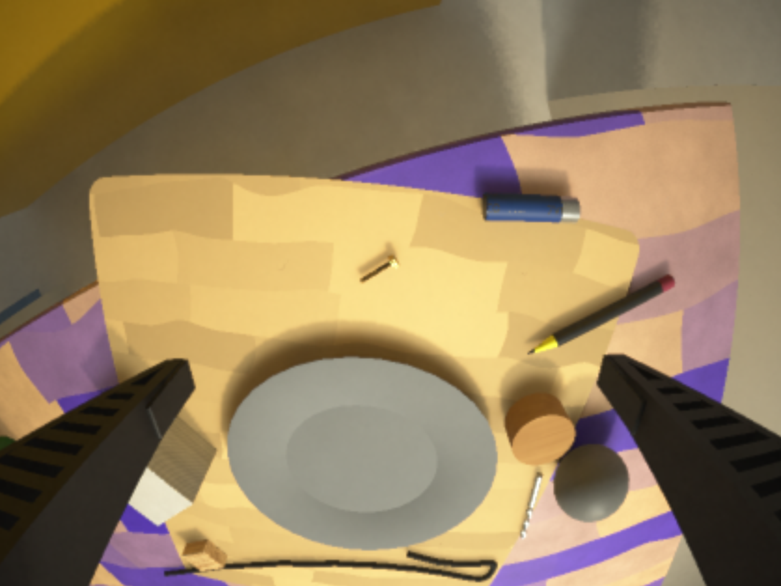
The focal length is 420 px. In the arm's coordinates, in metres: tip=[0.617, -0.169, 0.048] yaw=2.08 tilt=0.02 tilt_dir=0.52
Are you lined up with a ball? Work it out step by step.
Ball: pixel (591, 482)
Where the gripper would land: (394, 235)
Offset right in the picture ≈ 0.127 m
Offset up in the picture ≈ -0.144 m
Picture right, in the arm's axes = (cos(yaw), sin(yaw)) = (cos(2.08), sin(2.08)) = (-0.487, 0.873)
Picture up, in the arm's axes = (-sin(yaw), cos(yaw)) = (-0.873, -0.487)
Move = offset right * picture right + offset up * picture up = 0.127 * (-0.487, 0.873) + (-0.144) * (-0.873, -0.487) = (0.064, 0.181) m
Goal = tip + move = (0.617, -0.169) + (0.064, 0.181) = (0.681, 0.012) m
Length of the move = sqrt(0.064^2 + 0.181^2) = 0.192 m
Lined up (within 0.02 m)? 0.192 >= 0.02, so no
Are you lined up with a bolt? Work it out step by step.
Bolt: pixel (373, 273)
Where the gripper would land: (394, 235)
Offset right in the picture ≈ -0.011 m
Offset up in the picture ≈ -0.019 m
Picture right, in the arm's axes = (cos(yaw), sin(yaw)) = (cos(2.08), sin(2.08)) = (-0.487, 0.873)
Picture up, in the arm's axes = (-sin(yaw), cos(yaw)) = (-0.873, -0.487)
Move = offset right * picture right + offset up * picture up = -0.011 * (-0.487, 0.873) + (-0.019) * (-0.873, -0.487) = (0.022, 0.000) m
Goal = tip + move = (0.617, -0.169) + (0.022, 0.000) = (0.639, -0.169) m
Length of the move = sqrt(0.022^2 + 0.000^2) = 0.022 m
Lined up (within 0.02 m)? 0.022 >= 0.02, so no
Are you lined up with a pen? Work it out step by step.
Pen: pixel (606, 314)
Where the gripper would land: (394, 235)
Offset right in the picture ≈ 0.125 m
Offset up in the picture ≈ -0.042 m
Picture right, in the arm's axes = (cos(yaw), sin(yaw)) = (cos(2.08), sin(2.08)) = (-0.487, 0.873)
Picture up, in the arm's axes = (-sin(yaw), cos(yaw)) = (-0.873, -0.487)
Move = offset right * picture right + offset up * picture up = 0.125 * (-0.487, 0.873) + (-0.042) * (-0.873, -0.487) = (-0.024, 0.130) m
Goal = tip + move = (0.617, -0.169) + (-0.024, 0.130) = (0.593, -0.039) m
Length of the move = sqrt((-0.024)^2 + 0.130^2) = 0.132 m
Lined up (within 0.02 m)? 0.132 >= 0.02, so no
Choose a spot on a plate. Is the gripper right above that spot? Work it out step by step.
Plate: pixel (362, 454)
Where the gripper would land: (394, 235)
Offset right in the picture ≈ -0.024 m
Offset up in the picture ≈ -0.148 m
Picture right, in the arm's axes = (cos(yaw), sin(yaw)) = (cos(2.08), sin(2.08)) = (-0.487, 0.873)
Picture up, in the arm's axes = (-sin(yaw), cos(yaw)) = (-0.873, -0.487)
Move = offset right * picture right + offset up * picture up = -0.024 * (-0.487, 0.873) + (-0.148) * (-0.873, -0.487) = (0.141, 0.051) m
Goal = tip + move = (0.617, -0.169) + (0.141, 0.051) = (0.758, -0.118) m
Length of the move = sqrt(0.141^2 + 0.051^2) = 0.150 m
Lined up (within 0.02 m)? 0.150 >= 0.02, so no
